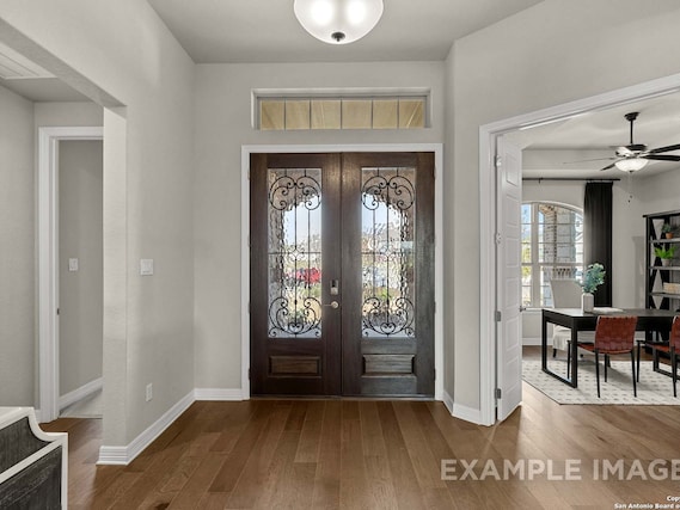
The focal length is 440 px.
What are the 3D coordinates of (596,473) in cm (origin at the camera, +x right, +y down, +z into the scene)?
(160, 136, 277)

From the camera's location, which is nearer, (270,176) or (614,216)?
(270,176)

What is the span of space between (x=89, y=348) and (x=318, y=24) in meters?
3.72

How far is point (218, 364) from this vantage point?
4.13 meters

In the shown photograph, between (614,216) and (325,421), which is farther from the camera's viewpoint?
(614,216)

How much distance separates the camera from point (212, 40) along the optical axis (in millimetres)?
3690

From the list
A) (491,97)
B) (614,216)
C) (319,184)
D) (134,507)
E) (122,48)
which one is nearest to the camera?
(134,507)

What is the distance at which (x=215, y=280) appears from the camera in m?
4.13

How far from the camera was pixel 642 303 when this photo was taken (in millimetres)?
7040

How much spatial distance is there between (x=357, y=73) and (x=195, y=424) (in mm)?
3383

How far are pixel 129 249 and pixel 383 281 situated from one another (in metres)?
2.20

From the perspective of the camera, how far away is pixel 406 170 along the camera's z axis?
4.13m

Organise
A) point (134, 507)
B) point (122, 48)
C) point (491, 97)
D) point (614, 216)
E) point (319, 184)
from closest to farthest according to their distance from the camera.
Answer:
point (134, 507) → point (122, 48) → point (491, 97) → point (319, 184) → point (614, 216)

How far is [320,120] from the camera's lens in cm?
422

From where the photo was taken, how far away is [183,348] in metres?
3.84

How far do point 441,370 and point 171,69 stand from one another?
3.52 meters

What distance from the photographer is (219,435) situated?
3319 millimetres

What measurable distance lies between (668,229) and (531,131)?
4386mm

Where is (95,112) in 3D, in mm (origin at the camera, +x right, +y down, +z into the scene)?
(-2065, -1198, 3692)

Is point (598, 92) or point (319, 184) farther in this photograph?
point (319, 184)

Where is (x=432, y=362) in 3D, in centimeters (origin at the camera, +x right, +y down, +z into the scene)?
(86, 100, 412)

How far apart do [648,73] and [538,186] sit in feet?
15.1

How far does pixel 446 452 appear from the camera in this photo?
304cm
